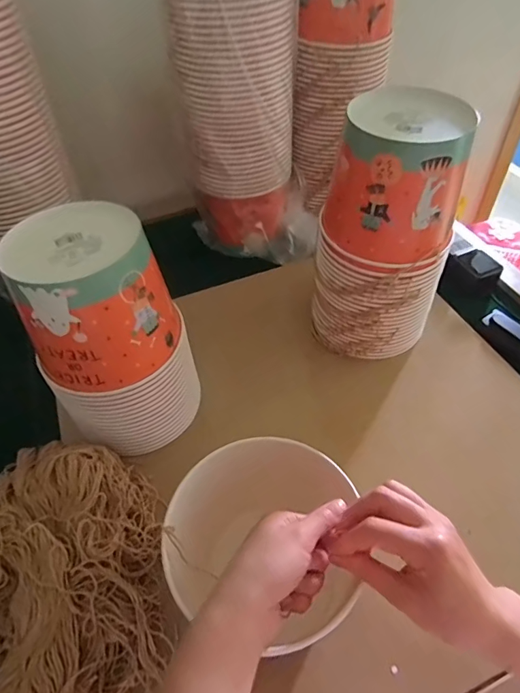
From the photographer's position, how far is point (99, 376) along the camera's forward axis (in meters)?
0.430

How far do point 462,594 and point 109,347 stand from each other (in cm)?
34.2

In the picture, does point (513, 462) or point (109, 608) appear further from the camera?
point (513, 462)

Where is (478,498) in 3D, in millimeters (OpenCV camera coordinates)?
(247, 172, 495)

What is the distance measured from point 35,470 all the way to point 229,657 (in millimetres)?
298

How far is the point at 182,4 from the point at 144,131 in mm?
389

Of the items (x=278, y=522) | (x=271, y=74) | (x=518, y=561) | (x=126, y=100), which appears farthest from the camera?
(x=126, y=100)

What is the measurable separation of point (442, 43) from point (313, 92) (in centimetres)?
83.6

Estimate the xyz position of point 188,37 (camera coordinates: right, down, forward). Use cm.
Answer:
(-8.8, -38.0, 53.9)

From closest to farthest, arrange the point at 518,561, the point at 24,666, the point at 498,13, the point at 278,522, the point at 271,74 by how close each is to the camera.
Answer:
the point at 278,522 < the point at 24,666 < the point at 518,561 < the point at 271,74 < the point at 498,13

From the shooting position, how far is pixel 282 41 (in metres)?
0.570

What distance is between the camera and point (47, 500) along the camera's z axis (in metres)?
0.449

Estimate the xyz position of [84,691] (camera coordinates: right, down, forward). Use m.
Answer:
(-0.149, 0.293, 0.372)

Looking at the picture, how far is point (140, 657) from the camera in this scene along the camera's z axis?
394mm

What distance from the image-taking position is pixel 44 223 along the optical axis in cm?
43.4

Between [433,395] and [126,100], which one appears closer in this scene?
[433,395]

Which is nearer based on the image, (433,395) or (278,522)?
(278,522)

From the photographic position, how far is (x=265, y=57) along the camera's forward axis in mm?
560

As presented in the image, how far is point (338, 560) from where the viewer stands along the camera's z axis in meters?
0.321

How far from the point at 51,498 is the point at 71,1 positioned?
2.637 feet

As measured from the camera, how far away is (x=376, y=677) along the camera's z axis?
15.58 inches

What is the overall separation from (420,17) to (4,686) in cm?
160.6

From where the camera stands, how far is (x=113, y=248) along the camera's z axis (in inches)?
15.57
